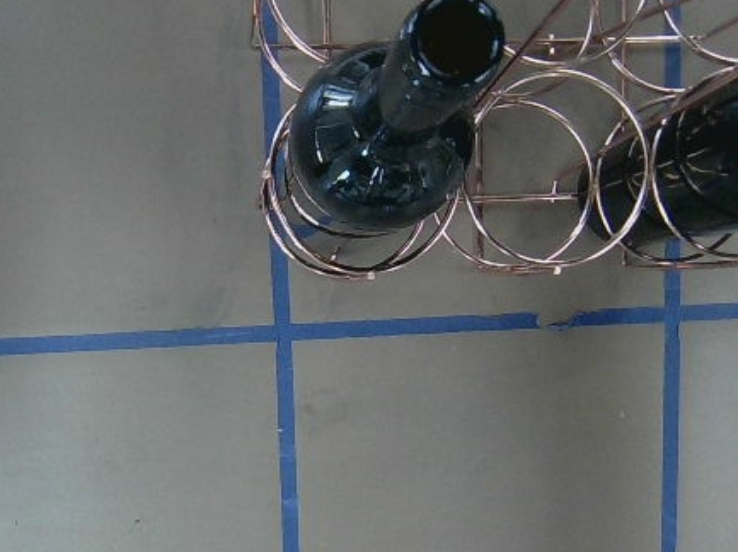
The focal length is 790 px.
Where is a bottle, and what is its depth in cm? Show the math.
Pixel: (379, 149)
Endpoints: (358, 47), (451, 193)
Size in the image = √((451 - 358)² + (193 - 47)²) = 173 px
Actual size ≈ 6.4 cm
Depth = focal length · actual size / size in the image = 790 · 6.4 / 173 = 29.2 cm
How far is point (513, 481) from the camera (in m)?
0.485
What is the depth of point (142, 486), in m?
0.475
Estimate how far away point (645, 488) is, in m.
0.489
